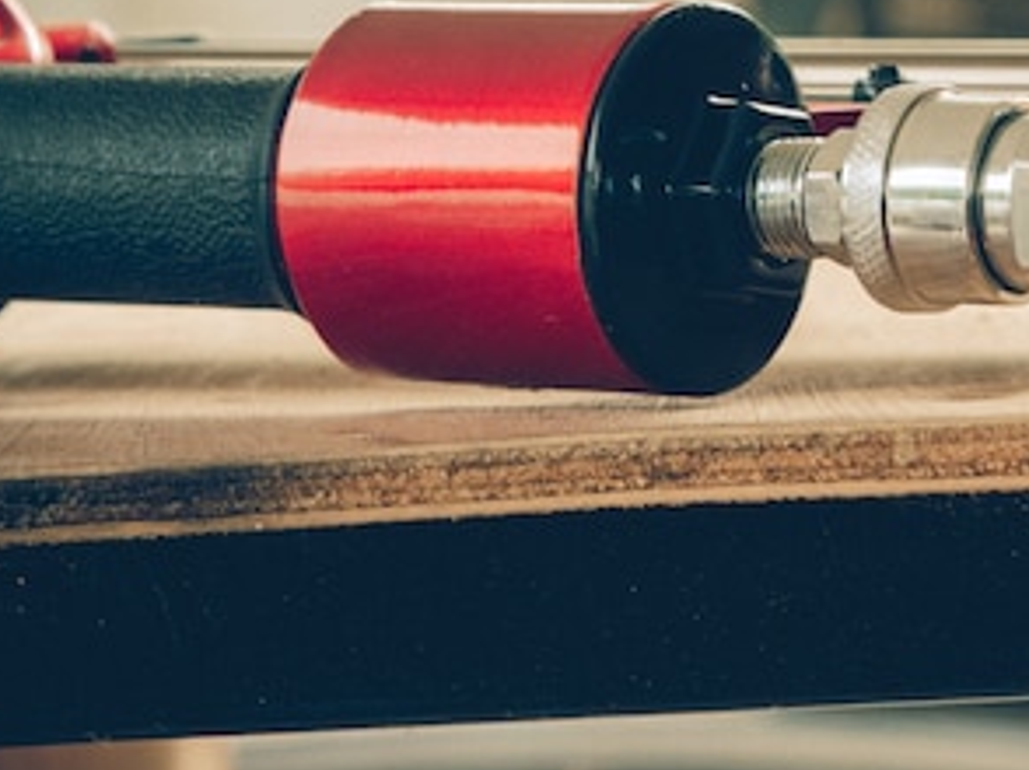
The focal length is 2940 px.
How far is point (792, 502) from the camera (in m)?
0.330
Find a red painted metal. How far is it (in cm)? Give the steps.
Location: (453, 190)
Edges: (446, 376), (456, 5)
Size in pixels = √((456 − 446)² + (376 − 5)²) = 371 px
Physical size ≈ 4.4 cm
Depth = focal length × physical size / size in pixels = 2940 × 4.4 / 371 = 34.9 cm
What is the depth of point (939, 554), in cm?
33.2
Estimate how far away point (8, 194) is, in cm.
37.3
